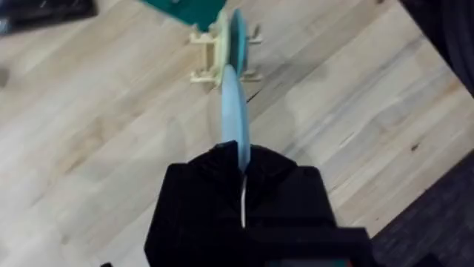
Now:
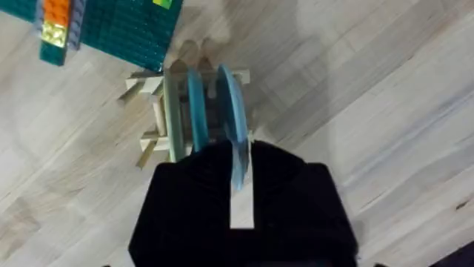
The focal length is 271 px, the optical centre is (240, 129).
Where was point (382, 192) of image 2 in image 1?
[354, 131]
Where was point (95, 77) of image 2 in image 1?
[171, 37]
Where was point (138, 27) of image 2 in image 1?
[200, 10]
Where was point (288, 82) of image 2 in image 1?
[283, 47]
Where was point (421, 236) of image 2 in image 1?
[391, 174]
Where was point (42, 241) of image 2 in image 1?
[102, 156]
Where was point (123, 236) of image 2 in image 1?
[163, 156]
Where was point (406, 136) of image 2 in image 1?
[362, 87]
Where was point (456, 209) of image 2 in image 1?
[412, 150]
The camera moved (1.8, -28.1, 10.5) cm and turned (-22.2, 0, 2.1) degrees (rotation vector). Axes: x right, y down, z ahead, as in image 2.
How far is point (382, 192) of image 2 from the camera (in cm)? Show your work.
In image 1: (354, 131)
Lens distortion: small
Corrected for the turn = (354, 131) rotated by (22.2, 0, -2.1) degrees = (361, 16)
Parallax in y = 16 - 192 = -176 px
Pixels from centre = 16 - 129 = -113 px
Depth = (focal length * move down - pixels from centre * move ahead) / parallax = (271 * (-28.1) - (-113) * 10.5) / (-176) = (-7615.1 - (-1186.5)) / (-176) = -6428.6 / (-176) = 36.5 cm
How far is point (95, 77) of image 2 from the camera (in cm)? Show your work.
In image 1: (171, 37)
Lens distortion: small
Corrected for the turn = (171, 37) rotated by (22.2, 0, -2.1) degrees = (147, -102)
Parallax in y = -102 - 77 = -179 px
Pixels from centre = -102 - 129 = -231 px
Depth = (focal length * move down - pixels from centre * move ahead) / parallax = (271 * (-28.1) - (-231) * 10.5) / (-179) = (-7615.1 - (-2425.5)) / (-179) = -5189.6 / (-179) = 29.0 cm
